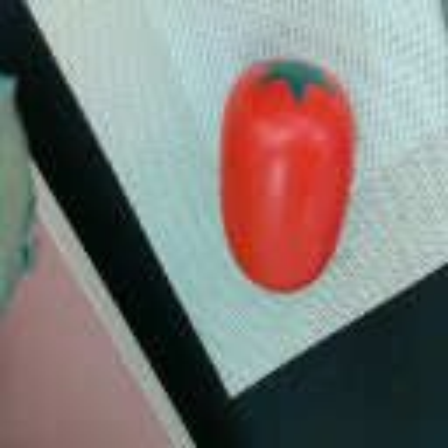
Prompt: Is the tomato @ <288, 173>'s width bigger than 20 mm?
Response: yes

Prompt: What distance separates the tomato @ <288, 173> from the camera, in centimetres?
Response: 13.2

